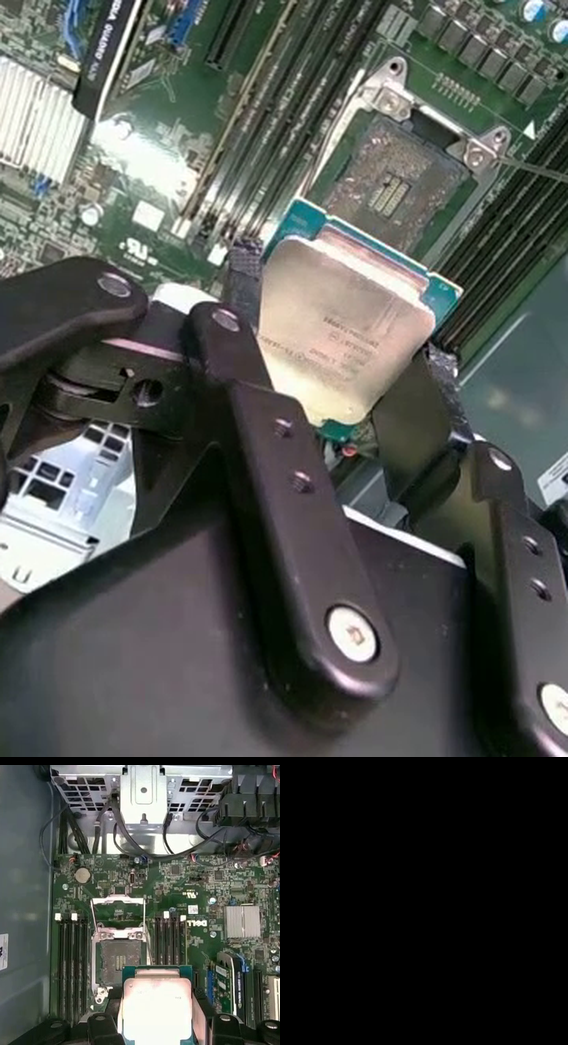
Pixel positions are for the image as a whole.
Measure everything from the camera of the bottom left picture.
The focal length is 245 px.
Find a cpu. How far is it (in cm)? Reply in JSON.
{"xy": [157, 1007], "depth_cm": 14.7}
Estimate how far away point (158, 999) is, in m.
0.15
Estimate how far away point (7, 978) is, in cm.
21.4
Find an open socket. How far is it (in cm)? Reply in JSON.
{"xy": [117, 962], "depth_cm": 31.3}
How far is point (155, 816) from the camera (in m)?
0.25
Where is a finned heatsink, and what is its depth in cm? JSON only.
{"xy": [242, 922], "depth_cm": 31.5}
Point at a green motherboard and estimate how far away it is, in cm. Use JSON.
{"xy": [194, 892], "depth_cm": 32.6}
